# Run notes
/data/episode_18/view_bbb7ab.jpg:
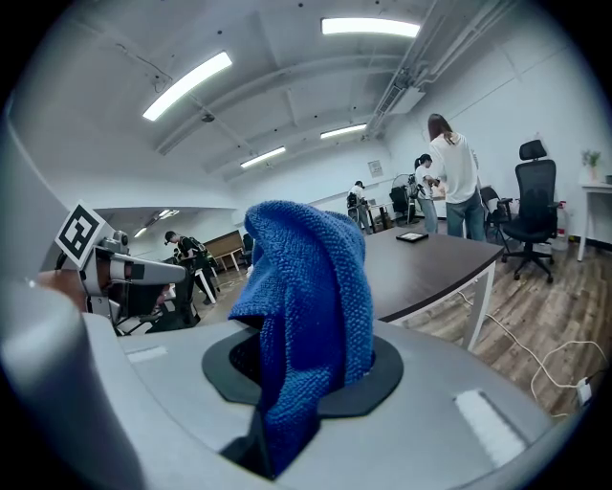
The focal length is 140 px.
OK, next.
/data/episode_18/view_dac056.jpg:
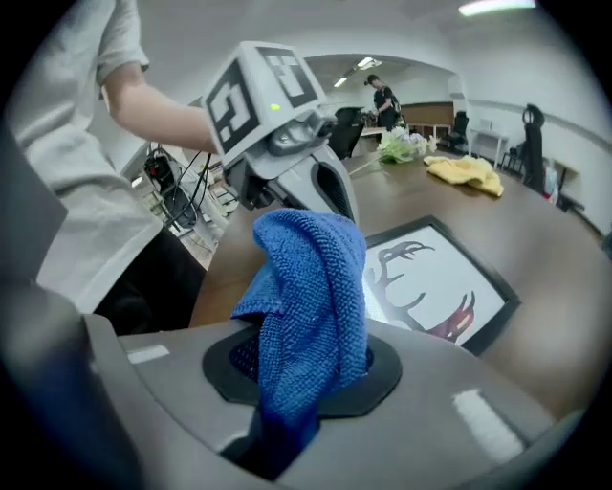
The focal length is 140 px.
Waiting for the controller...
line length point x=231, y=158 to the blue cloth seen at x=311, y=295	0.11 meters
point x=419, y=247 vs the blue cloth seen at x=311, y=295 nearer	the blue cloth seen at x=311, y=295
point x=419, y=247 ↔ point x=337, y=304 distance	0.13 meters
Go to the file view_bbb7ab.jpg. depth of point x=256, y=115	2.43 meters
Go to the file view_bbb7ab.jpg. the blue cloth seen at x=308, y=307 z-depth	0.06 meters
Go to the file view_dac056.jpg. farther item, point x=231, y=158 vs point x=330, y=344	point x=231, y=158
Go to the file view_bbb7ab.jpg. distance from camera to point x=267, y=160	4.19 meters
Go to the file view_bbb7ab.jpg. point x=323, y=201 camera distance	4.72 meters
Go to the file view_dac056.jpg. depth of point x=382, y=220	0.20 meters
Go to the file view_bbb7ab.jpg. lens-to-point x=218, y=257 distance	4.86 meters
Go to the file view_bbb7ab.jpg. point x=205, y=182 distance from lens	3.51 meters
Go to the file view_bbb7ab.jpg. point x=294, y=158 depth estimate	4.45 meters
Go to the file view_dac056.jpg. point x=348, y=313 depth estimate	0.06 meters
